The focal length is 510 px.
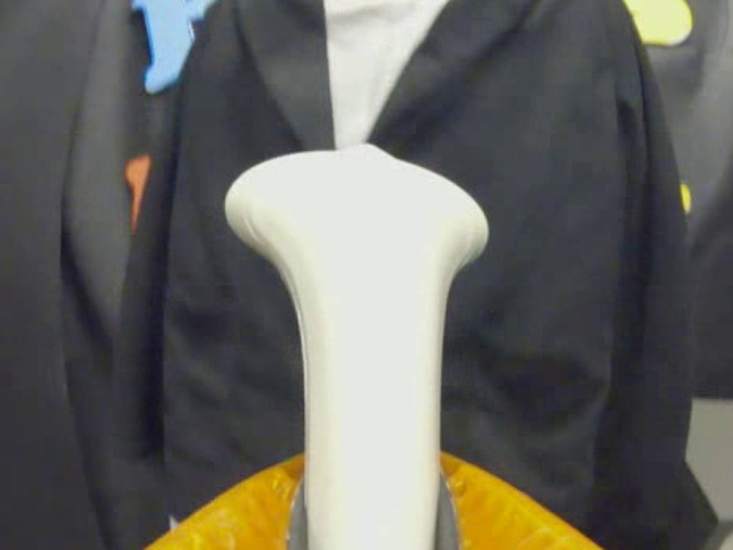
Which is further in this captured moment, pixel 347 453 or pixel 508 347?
pixel 508 347

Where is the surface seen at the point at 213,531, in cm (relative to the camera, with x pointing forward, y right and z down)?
(9.6, -3.4, 6.6)

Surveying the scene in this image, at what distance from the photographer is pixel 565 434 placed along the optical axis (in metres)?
0.333

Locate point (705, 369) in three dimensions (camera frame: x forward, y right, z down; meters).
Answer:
(0.736, 0.595, 0.199)

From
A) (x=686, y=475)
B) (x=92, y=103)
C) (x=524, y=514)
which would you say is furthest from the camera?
(x=92, y=103)

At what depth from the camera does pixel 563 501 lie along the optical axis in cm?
32.3

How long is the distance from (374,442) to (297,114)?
1.050 ft

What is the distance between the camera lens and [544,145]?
13.91 inches

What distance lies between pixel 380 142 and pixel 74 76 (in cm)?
84.2

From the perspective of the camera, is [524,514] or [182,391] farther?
[182,391]

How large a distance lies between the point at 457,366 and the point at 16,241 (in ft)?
2.759

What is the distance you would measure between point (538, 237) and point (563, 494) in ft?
0.728

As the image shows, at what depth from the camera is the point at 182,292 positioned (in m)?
0.404

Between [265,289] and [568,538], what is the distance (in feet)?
1.054

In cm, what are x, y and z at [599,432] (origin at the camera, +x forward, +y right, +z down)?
(34.1, 17.6, 14.0)

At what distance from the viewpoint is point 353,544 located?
0.101 m

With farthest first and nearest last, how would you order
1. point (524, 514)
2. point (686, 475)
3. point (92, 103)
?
point (92, 103), point (686, 475), point (524, 514)

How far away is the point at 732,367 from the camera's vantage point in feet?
2.385

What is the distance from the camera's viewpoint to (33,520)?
0.774 meters

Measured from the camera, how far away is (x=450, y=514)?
108 mm

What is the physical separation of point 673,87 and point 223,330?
84.1 cm

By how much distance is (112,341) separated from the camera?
2.954 ft

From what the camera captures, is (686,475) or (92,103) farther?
(92,103)
